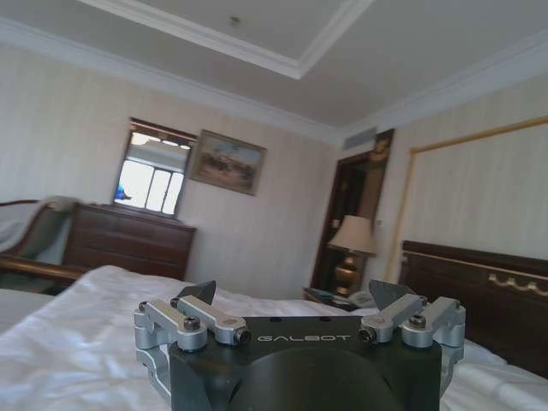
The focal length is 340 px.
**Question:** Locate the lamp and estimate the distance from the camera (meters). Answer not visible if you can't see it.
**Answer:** (354, 235), 2.88 m

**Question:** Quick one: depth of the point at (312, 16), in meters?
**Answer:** 2.48 m

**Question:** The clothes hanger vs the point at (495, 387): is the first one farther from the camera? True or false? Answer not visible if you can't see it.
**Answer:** not visible

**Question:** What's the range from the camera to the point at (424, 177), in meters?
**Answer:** 2.32 m

